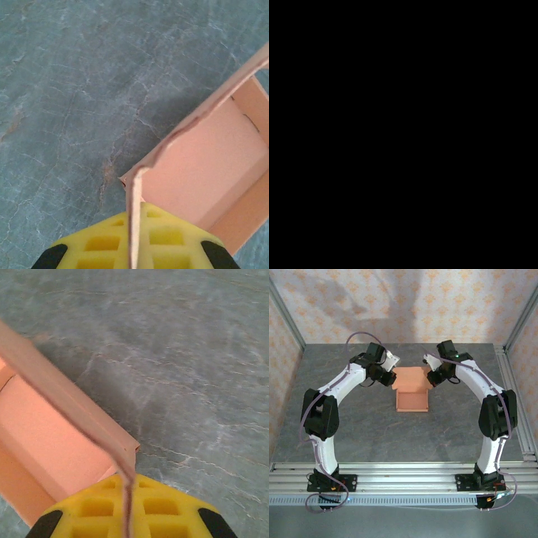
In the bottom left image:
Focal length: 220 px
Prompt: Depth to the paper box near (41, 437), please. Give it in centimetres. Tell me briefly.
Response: From the lens, the paper box near (41, 437) is about 22.0 cm away.

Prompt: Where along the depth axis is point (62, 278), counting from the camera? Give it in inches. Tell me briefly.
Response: Looking through the camera, point (62, 278) is about 9.1 in away.

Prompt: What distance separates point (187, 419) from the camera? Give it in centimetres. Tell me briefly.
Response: Point (187, 419) appears at a camera distance of 21.6 cm.

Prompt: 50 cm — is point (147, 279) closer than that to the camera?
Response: yes

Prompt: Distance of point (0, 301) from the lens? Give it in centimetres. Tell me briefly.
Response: From the viewpoint of this photo, point (0, 301) is 23.5 cm away.

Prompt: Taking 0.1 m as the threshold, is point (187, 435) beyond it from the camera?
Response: yes

